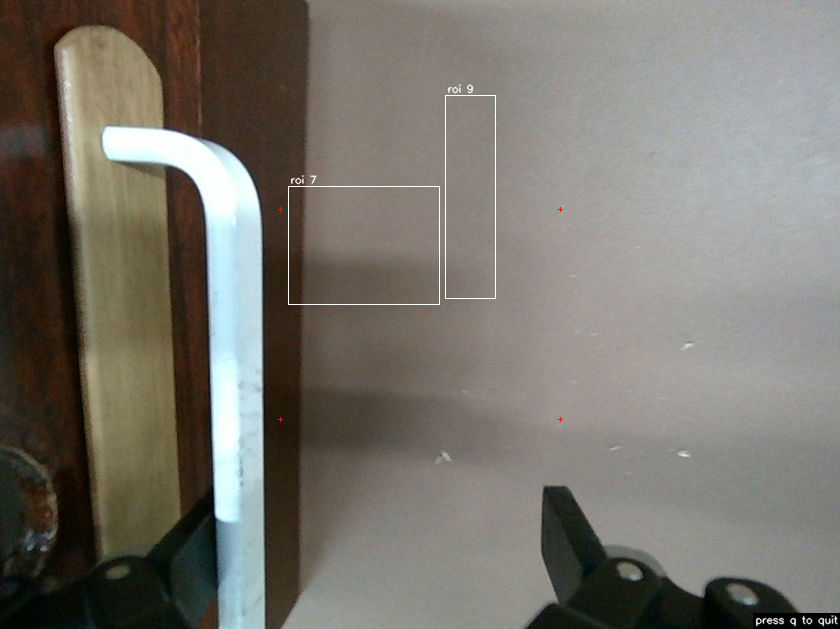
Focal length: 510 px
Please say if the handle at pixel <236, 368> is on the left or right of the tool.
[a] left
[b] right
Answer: [a] left
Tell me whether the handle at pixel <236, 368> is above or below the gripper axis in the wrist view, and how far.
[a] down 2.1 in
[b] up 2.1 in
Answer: [b] up 2.1 in
